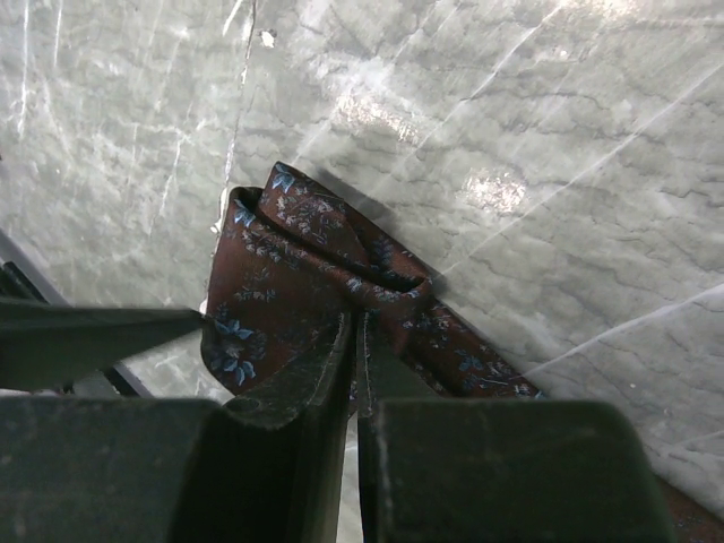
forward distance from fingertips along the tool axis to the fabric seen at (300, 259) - 1 centimetre
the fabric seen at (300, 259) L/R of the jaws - left
